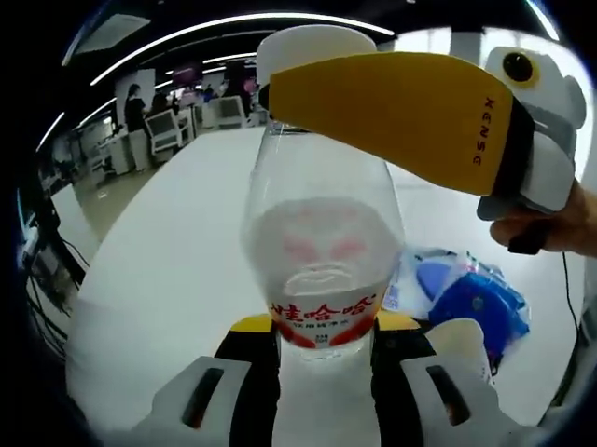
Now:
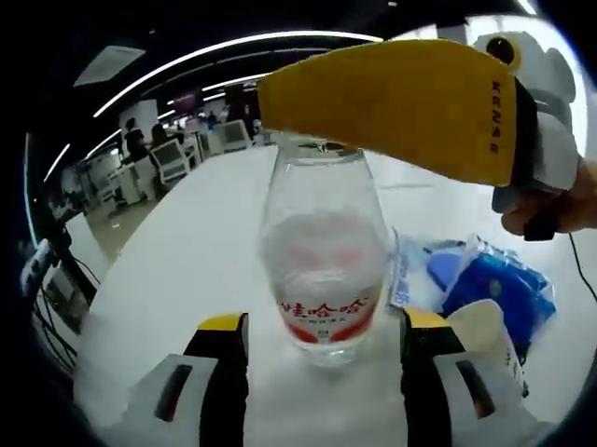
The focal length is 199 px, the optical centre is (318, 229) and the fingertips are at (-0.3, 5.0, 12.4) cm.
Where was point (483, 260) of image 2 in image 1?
[470, 278]
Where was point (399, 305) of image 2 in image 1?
[389, 310]
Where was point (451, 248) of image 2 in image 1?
[441, 257]
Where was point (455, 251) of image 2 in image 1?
[444, 261]
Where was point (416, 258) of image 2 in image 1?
[408, 264]
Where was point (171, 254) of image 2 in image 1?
[162, 239]
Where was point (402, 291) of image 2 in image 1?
[392, 296]
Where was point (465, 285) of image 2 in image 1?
[450, 297]
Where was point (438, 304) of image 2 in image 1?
[425, 312]
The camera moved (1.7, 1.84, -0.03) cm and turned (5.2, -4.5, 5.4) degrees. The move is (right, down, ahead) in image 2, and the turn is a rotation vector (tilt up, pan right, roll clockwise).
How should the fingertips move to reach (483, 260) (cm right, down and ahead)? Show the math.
Match in image 1: (470, 278)
Lens distortion: too large to triangulate
Estimated depth ≈ 13.4 cm
Right of the camera ≈ 15.2 cm
Down from the camera ≈ 2.8 cm
Offset = (right, down, depth) - fingertips = (15.2, 2.8, 13.4) - (-0.3, 5.0, 12.4) = (15.5, -2.2, 1.0) cm
Between the fingers? no
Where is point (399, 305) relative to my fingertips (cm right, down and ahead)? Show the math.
Match in image 1: (389, 310)
Lens distortion: large, but it mostly cancels out here
Without the rotation = (389, 310) rotated by (-5.2, 4.5, -5.4) degrees = (419, 327)
Parallax in y = 327 - 305 = 22 px
Pixels from centre = 327 - 229 = 98 px
Depth = (focal length * move down - pixels from centre * move ahead) / parallax = (199 * 1.84 - 98 * (-0.03)) / 22 = (366.16 - (-2.94)) / 22 = 369.1 / 22 = 16.8 cm
Right of the camera ≈ 7.8 cm
Down from the camera ≈ 7.3 cm
Offset = (right, down, depth) - fingertips = (7.8, 7.3, 16.8) - (-0.3, 5.0, 12.4) = (8.1, 2.3, 4.4) cm
Between the fingers? no
